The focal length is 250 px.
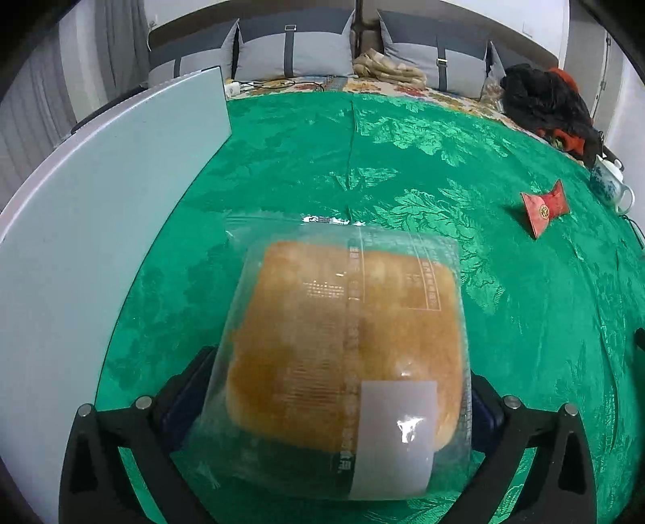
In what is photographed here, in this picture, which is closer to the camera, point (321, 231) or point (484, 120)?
point (321, 231)

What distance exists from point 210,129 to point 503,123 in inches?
38.98

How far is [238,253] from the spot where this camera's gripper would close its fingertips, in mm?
76

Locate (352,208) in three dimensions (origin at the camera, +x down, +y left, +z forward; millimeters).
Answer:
(-49, -20, 173)

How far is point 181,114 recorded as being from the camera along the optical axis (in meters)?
0.159

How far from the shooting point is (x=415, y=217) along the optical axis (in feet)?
0.556

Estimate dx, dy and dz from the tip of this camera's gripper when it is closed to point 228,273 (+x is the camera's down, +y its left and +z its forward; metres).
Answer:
(-0.037, 0.057, 0.010)

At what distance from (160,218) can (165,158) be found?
5.1 cm

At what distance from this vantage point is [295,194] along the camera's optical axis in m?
0.184

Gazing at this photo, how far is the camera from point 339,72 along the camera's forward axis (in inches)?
32.57

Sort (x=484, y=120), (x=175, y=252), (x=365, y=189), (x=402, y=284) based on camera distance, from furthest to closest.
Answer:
(x=484, y=120) → (x=365, y=189) → (x=175, y=252) → (x=402, y=284)

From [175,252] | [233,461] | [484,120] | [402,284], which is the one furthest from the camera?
[484,120]

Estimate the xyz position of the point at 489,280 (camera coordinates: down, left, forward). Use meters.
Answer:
(0.002, -0.107, 0.137)

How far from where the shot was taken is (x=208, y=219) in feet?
0.558

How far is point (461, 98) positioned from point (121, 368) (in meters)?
1.324

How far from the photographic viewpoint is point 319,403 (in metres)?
0.064

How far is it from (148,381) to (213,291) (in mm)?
66

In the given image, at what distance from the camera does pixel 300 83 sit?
0.740 meters

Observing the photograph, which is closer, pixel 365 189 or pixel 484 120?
pixel 365 189

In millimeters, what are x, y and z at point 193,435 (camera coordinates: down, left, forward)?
(60, 50, 70)

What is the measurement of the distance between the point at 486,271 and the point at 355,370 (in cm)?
12.6

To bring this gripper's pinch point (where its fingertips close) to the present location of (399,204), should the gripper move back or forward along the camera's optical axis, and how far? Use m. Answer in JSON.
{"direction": "forward", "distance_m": 0.048}

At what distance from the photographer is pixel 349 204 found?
0.577 feet

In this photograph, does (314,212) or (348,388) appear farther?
(314,212)

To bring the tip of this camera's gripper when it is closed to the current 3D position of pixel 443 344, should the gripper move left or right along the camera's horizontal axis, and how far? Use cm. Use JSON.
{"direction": "right", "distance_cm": 4.1}

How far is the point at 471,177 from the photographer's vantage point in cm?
21.0

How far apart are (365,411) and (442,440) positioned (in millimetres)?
30
